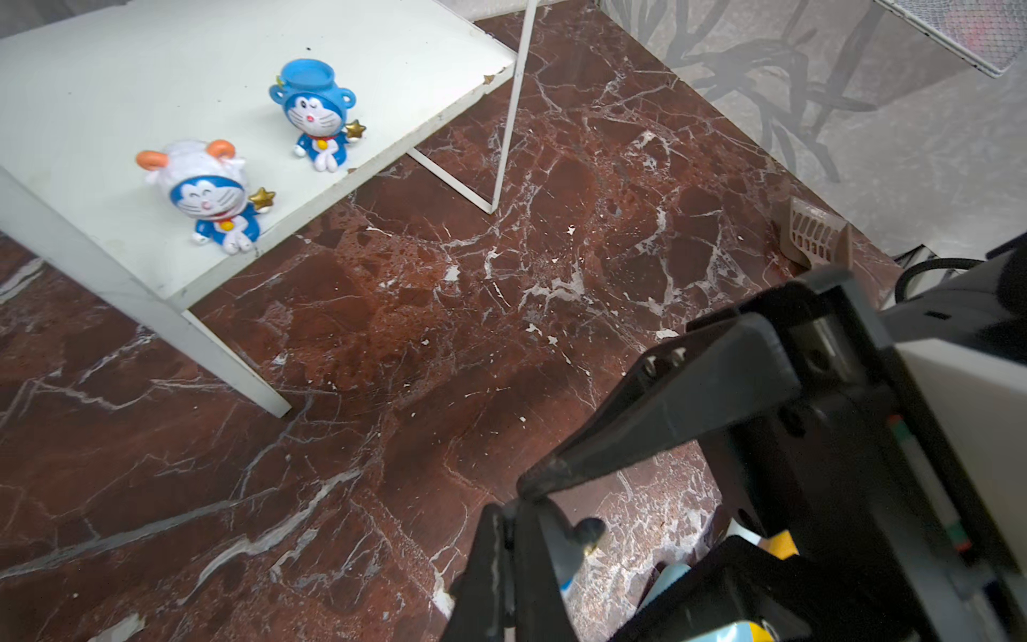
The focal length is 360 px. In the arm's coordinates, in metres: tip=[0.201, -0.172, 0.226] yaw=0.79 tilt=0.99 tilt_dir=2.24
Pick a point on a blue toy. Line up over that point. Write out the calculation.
Blue toy: pixel (315, 103)
Going straight down, the gripper lands at: (456, 533)
Offset right in the picture ≈ -0.091 m
Offset up in the picture ≈ 0.170 m
Picture right, in the arm's axes = (cos(yaw), sin(yaw)) = (cos(0.79), sin(0.79)) = (0.704, 0.710)
Picture up, in the arm's axes = (-sin(yaw), cos(yaw)) = (-0.710, 0.704)
Move = offset right · picture right + offset up · picture up = -0.091 · (0.704, 0.710) + 0.170 · (-0.710, 0.704) = (-0.185, 0.055) m
Target = tip + move = (0.201, -0.172) + (-0.185, 0.055) = (0.016, -0.117) m
Distance to move = √((-0.185)² + 0.055²) = 0.193 m
Lined up already (within 0.02 m)? 0.193 ≥ 0.02, so no
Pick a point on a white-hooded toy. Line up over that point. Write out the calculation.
White-hooded toy: pixel (198, 175)
Going straight down, the gripper lands at: (456, 533)
Offset right in the picture ≈ -0.122 m
Offset up in the picture ≈ 0.116 m
Picture right, in the arm's axes = (cos(yaw), sin(yaw)) = (cos(0.79), sin(0.79)) = (0.704, 0.710)
Picture up, in the arm's axes = (-sin(yaw), cos(yaw)) = (-0.710, 0.704)
Move = offset right · picture right + offset up · picture up = -0.122 · (0.704, 0.710) + 0.116 · (-0.710, 0.704) = (-0.168, -0.005) m
Target = tip + move = (0.201, -0.172) + (-0.168, -0.005) = (0.033, -0.177) m
Distance to move = √((-0.168)² + (-0.005)²) = 0.168 m
Lined up already (within 0.02 m)? 0.168 ≥ 0.02, so no
